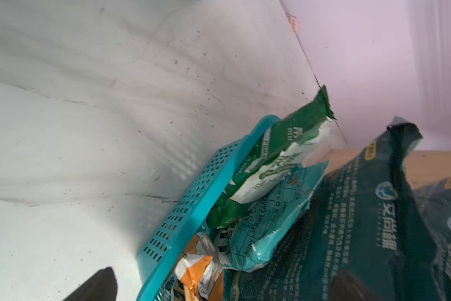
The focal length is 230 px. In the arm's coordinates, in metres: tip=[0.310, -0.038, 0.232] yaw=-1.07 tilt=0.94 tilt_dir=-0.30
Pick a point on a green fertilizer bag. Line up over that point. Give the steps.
Green fertilizer bag: at (284, 150)
Spot straight below the gripper: (90, 224)
Error right in the image: about 0.095 m
Error up in the image: about 0.065 m
Image right, in the arm's axes = (cos(yaw), sin(yaw)) = (cos(-1.07), sin(-1.07)) = (0.480, -0.877)
Image up, in the arm's axes = (-sin(yaw), cos(yaw)) = (0.877, 0.480)
Move = error right * image right + error up * image up = 0.095 * (0.480, -0.877) + 0.065 * (0.877, 0.480) = (0.103, -0.052) m
Target = tip + move = (0.310, -0.038) + (0.103, -0.052) = (0.413, -0.090) m
Distance to move = sqrt(0.103^2 + (-0.052)^2) = 0.115 m
Lined up to begin with (within 0.02 m)? 0.115 >= 0.02, so no
